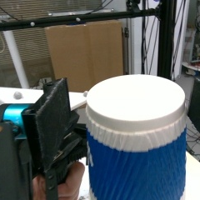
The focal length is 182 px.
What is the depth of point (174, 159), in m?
0.081
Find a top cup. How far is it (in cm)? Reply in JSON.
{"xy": [134, 137], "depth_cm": 7.3}
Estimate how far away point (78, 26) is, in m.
1.623
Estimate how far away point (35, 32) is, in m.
1.952
